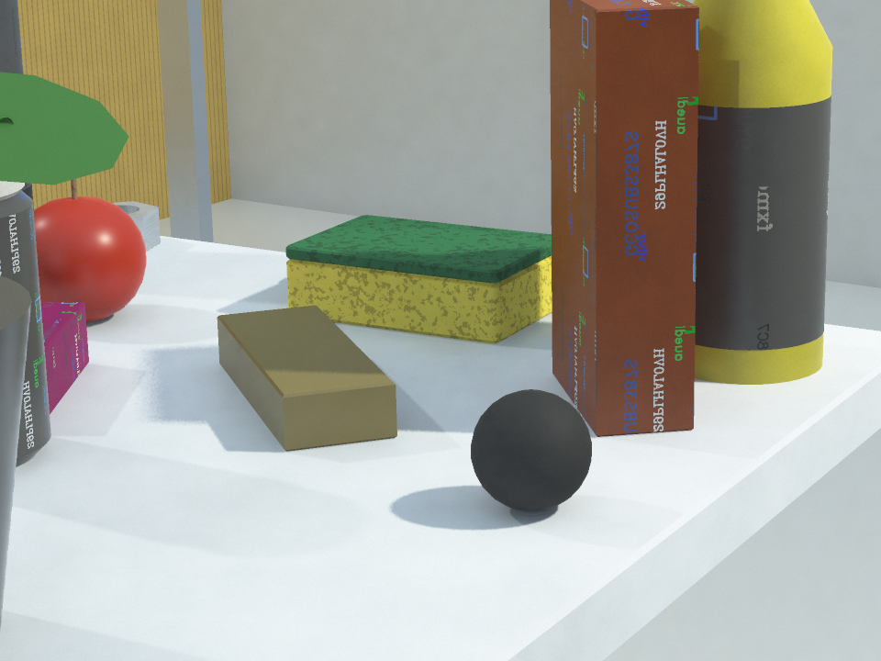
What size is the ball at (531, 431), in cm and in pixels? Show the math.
True size ≈ 4.2 cm
Opposite edges: (531, 389), (531, 510)
Size in the image = 510 - 389 = 121 px
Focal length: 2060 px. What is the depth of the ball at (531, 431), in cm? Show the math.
Distance from the camera = focal length * true size / size in the image = 2060 * 4.2 / 121 = 71.5 cm
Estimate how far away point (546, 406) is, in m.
0.71
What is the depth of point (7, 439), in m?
0.60
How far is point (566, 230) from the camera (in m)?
0.83
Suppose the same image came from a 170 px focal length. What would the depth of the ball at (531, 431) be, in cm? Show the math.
Distance from the camera = focal length * true size / size in the image = 170 * 4.2 / 121 = 5.9 cm
